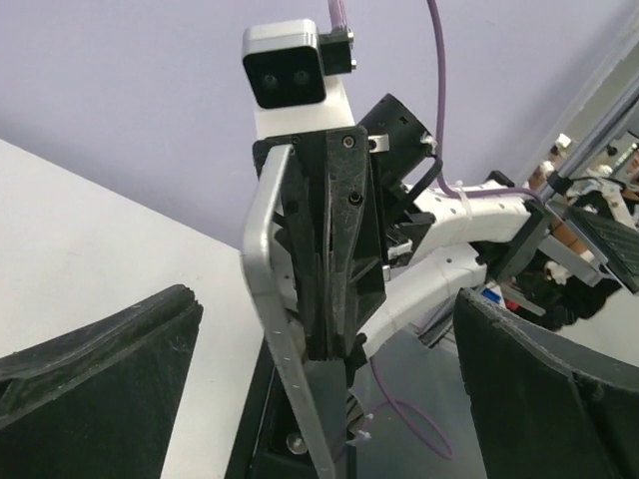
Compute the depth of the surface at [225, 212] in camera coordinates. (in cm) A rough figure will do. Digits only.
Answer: 83
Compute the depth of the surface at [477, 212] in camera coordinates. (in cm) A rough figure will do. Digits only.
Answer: 44
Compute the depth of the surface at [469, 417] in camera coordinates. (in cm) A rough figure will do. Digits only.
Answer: 76
